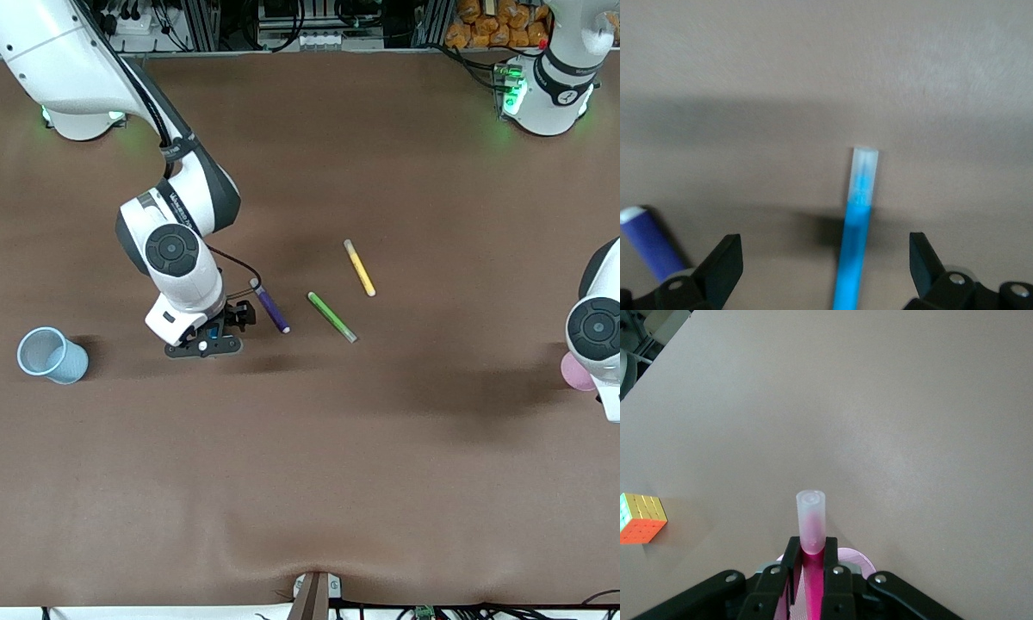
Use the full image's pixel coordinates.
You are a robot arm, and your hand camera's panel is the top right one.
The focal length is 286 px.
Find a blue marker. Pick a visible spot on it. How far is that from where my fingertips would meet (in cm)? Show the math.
Where the fingertips would meet: at (825, 238), depth ≈ 16.4 cm
Blue marker: at (856, 241), depth ≈ 18.0 cm
Forward = object depth − fingertip depth = 18.0 − 16.4 = 1.6 cm
Right of the fingertips ≈ 1.8 cm
Down from the fingertips ≈ 0.8 cm
Total distance = √(forward² + right² + down²) = √(1.6² + 1.8² + 0.8²) = 2.5 cm
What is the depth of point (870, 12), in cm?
17.2
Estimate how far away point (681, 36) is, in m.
0.172
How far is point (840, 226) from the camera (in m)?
0.190
